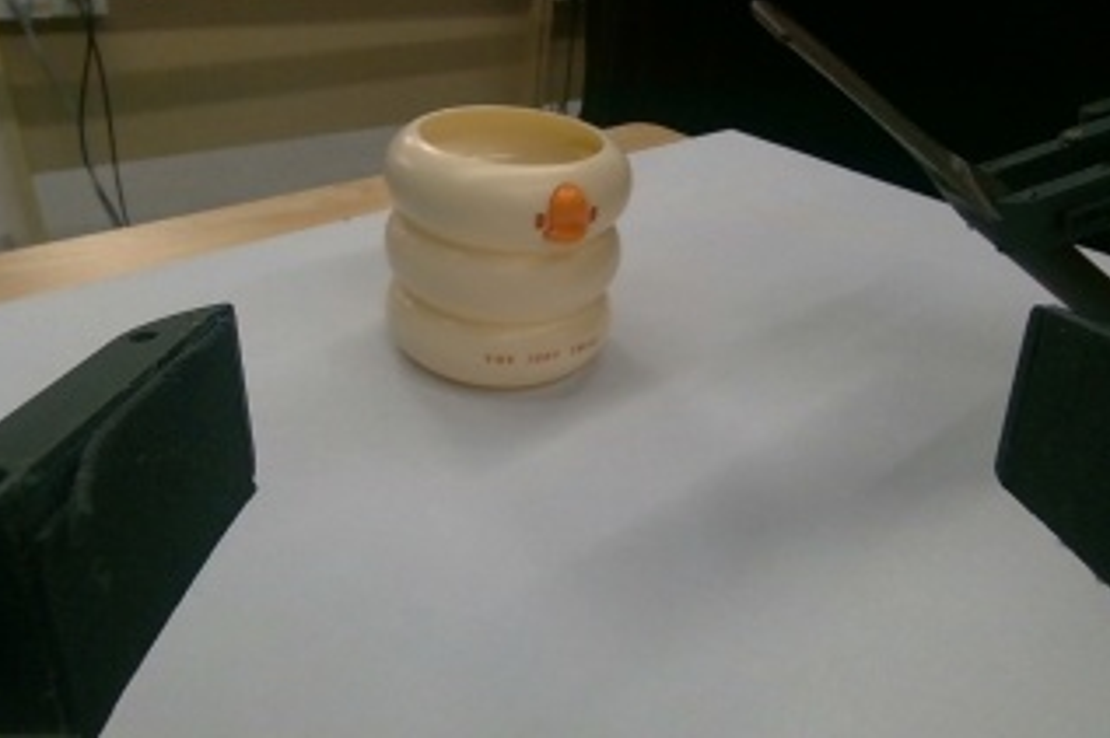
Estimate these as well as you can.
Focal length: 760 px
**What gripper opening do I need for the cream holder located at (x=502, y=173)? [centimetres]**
9.7 cm

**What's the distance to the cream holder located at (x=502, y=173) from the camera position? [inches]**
11.1 in

